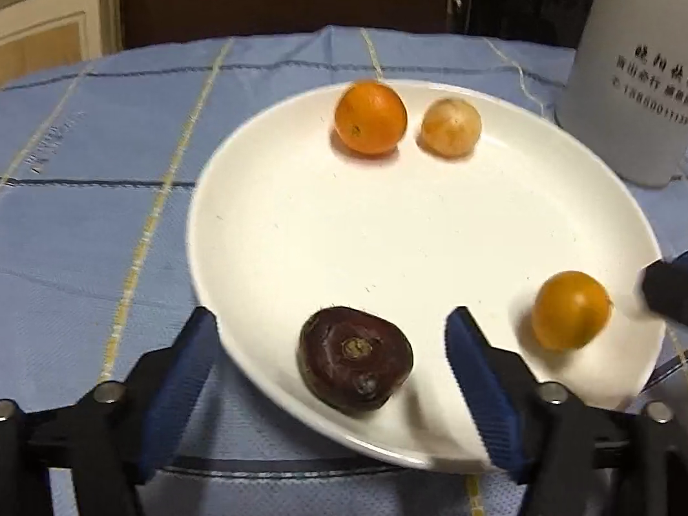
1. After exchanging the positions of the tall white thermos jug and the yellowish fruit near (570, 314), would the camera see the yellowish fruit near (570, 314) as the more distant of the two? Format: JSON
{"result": "yes"}
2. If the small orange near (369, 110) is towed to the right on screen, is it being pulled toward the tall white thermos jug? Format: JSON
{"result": "yes"}
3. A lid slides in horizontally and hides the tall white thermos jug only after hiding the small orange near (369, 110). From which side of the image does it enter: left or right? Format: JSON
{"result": "left"}
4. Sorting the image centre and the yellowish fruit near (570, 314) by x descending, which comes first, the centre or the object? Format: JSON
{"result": "the object"}
